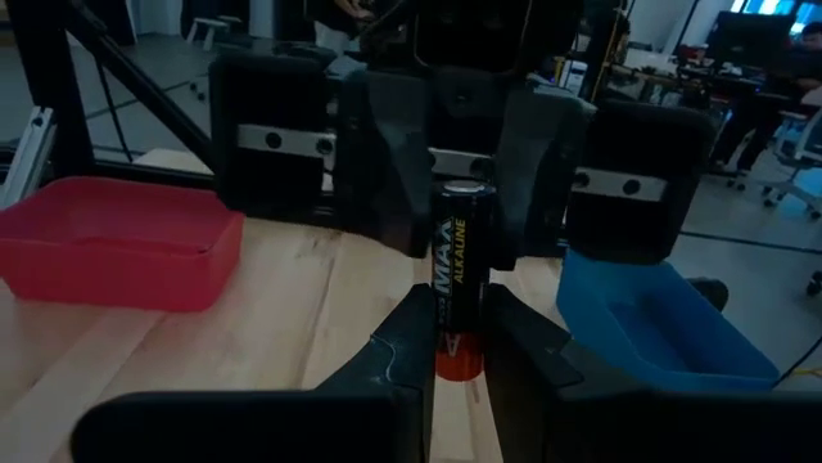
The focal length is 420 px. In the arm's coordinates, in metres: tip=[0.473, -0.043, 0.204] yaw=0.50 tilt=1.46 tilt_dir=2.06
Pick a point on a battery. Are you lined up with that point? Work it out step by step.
Battery: at (464, 197)
Going straight down, the gripper lands at: (455, 304)
Offset right in the image: about -0.005 m, ignoring height (the point only appears right of the landing spot because of the viewpoint)
Offset up in the image: about -0.007 m, ignoring height (the point only appears above the landing spot because of the viewpoint)
Image right, in the arm's axes = (cos(yaw), sin(yaw)) = (cos(0.50), sin(0.50)) = (0.878, 0.479)
Image up, in the arm's axes = (-sin(yaw), cos(yaw)) = (-0.479, 0.878)
Move = offset right * image right + offset up * image up = -0.005 * (0.878, 0.479) + (-0.007) * (-0.479, 0.878) = (-0.001, -0.009) m
New position = tip + move = (0.473, -0.043) + (-0.001, -0.009) = (0.472, -0.052) m
Length of the move = sqrt((-0.001)^2 + (-0.009)^2) = 0.009 m
Lined up (within 0.02 m)? 0.009 < 0.02, so yes
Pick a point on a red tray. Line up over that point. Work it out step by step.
Red tray: at (135, 251)
Going straight down, the gripper lands at: (455, 304)
Offset right in the image: about -0.221 m
Offset up in the image: about 0.204 m
Image right, in the arm's axes = (cos(yaw), sin(yaw)) = (cos(0.50), sin(0.50)) = (0.878, 0.479)
Image up, in the arm's axes = (-sin(yaw), cos(yaw)) = (-0.479, 0.878)
Move = offset right * image right + offset up * image up = -0.221 * (0.878, 0.479) + 0.204 * (-0.479, 0.878) = (-0.292, 0.073) m
New position = tip + move = (0.473, -0.043) + (-0.292, 0.073) = (0.181, 0.030) m
Length of the move = sqrt((-0.292)^2 + 0.073^2) = 0.301 m
Already lined up (within 0.02 m)? 0.301 >= 0.02, so no
